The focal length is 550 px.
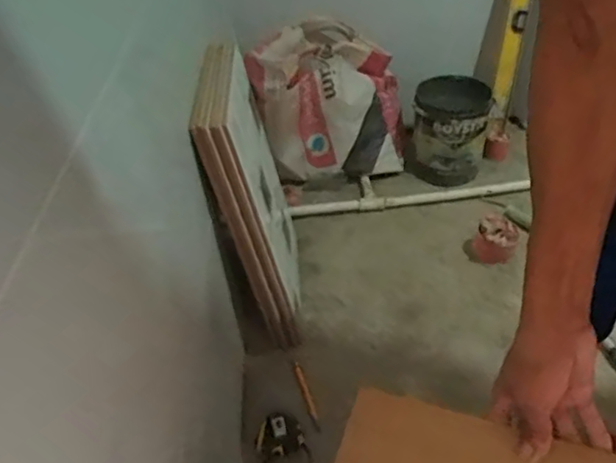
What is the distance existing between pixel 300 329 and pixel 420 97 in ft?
2.240

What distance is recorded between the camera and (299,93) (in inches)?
50.54

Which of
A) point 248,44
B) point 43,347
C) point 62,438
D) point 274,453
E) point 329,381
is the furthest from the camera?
point 248,44

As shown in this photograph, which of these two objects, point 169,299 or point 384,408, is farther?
point 169,299

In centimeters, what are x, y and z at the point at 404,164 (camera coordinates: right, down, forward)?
(25.9, -18.1, 146.6)

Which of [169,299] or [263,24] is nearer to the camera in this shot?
[169,299]

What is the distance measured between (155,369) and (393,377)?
39.5 centimetres

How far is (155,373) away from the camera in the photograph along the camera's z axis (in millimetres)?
764

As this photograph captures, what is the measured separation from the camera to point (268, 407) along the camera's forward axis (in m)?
0.894

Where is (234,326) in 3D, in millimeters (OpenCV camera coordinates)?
(-126, 163, 936)

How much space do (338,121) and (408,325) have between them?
52.5cm

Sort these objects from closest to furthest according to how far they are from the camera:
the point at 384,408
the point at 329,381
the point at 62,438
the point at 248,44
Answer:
the point at 384,408
the point at 62,438
the point at 329,381
the point at 248,44

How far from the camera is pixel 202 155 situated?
29.27 inches

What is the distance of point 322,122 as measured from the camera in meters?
1.389

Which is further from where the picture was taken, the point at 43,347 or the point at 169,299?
the point at 169,299

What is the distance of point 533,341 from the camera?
43.7 centimetres

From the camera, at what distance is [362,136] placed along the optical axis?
4.454ft

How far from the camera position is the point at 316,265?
1.174m

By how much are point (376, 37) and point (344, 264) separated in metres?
0.593

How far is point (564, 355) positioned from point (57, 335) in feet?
1.661

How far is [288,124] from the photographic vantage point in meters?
1.293

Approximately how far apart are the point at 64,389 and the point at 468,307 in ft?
2.373

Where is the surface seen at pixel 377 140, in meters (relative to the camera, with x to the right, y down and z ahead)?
(0.176, -0.229, 1.378)
